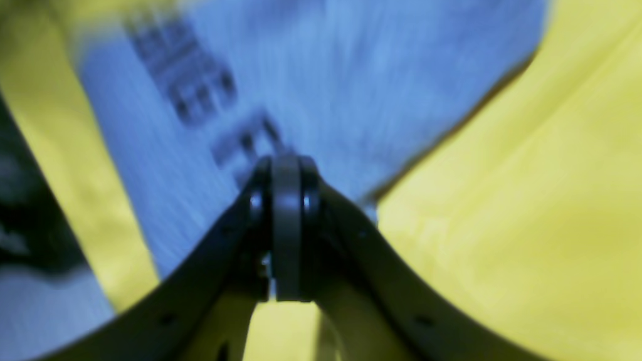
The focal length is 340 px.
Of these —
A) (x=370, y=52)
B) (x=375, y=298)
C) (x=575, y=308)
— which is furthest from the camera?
(x=370, y=52)

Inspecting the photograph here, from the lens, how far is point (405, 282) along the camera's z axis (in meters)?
0.07

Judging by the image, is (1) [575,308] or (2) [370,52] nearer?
(1) [575,308]

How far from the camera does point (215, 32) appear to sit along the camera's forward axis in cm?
28.1

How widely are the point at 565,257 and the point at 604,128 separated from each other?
8.4 cm

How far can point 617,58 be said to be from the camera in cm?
23.3

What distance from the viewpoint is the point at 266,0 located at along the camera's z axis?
282 mm

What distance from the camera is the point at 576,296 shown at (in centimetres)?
19.0

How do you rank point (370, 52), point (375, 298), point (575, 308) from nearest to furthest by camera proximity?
point (375, 298) < point (575, 308) < point (370, 52)

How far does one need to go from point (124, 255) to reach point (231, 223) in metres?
0.20

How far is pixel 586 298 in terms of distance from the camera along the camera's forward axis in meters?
0.19

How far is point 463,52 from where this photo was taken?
0.832 feet

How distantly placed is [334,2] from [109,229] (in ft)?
0.81

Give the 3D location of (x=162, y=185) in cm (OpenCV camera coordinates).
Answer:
(-12.0, 0.4, 25.0)

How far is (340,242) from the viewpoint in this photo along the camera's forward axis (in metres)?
0.08

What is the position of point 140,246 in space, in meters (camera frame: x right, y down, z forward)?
(-0.132, 0.048, 0.239)

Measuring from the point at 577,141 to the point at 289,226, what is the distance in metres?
0.21

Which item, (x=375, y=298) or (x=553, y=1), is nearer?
(x=375, y=298)

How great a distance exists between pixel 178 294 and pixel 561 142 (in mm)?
238

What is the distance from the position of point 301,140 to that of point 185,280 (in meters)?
0.19

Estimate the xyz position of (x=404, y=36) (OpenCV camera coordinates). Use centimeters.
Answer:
(6.0, -10.4, 26.1)

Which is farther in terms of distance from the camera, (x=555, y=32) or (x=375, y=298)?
(x=555, y=32)

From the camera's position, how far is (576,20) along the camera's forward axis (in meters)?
0.25
